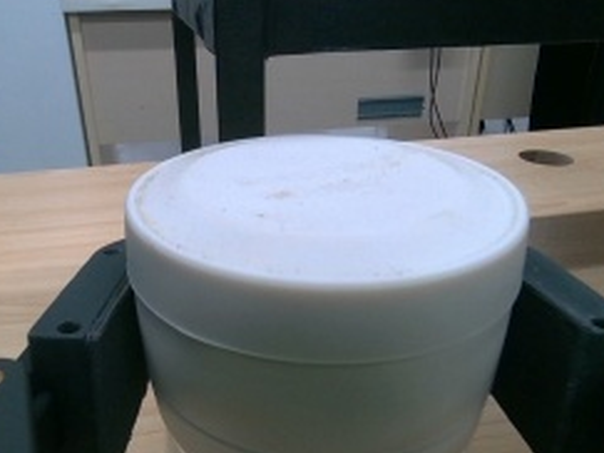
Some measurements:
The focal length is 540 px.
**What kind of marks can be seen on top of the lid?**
Faint brownish smudges and specks

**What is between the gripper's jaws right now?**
A round white container with a lid is between the jaws.

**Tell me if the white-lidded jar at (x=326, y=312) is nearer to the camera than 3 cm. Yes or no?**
No

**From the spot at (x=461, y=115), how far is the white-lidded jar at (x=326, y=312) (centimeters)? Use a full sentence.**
The 3D distance between the spot at (x=461, y=115) and the white-lidded jar at (x=326, y=312) comes to 174.9 cm.

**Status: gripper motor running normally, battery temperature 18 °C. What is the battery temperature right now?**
18 °C

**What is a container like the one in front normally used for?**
Storing things

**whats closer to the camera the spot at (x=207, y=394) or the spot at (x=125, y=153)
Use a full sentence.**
Comparing the spot at (x=207, y=394) with the spot at (x=125, y=153), the nearer to the camera is the spot at (x=207, y=394).

